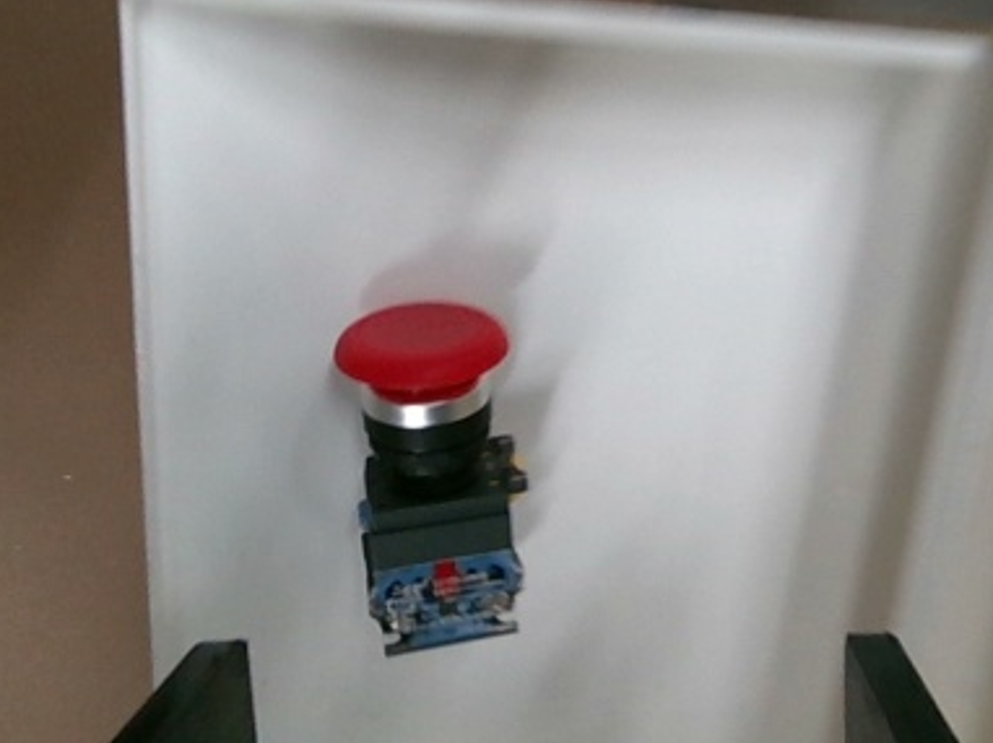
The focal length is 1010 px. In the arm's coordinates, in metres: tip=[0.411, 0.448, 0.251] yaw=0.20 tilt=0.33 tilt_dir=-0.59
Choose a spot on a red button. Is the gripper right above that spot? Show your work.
Red button: pixel (417, 352)
Going straight down, the gripper lands at: (494, 459)
Error right in the picture: about -0.016 m
Error up in the picture: about 0.029 m
Picture right, in the arm's axes = (cos(yaw), sin(yaw)) = (cos(0.20), sin(0.20)) = (0.980, 0.199)
Picture up, in the arm's axes = (-sin(yaw), cos(yaw)) = (-0.199, 0.980)
Move = error right * picture right + error up * picture up = -0.016 * (0.980, 0.199) + 0.029 * (-0.199, 0.980) = (-0.021, 0.025) m
Target = tip + move = (0.411, 0.448) + (-0.021, 0.025) = (0.390, 0.473) m
Length of the move = sqrt((-0.021)^2 + 0.025^2) = 0.033 m
Lined up (within 0.02 m)? 0.033 >= 0.02, so no
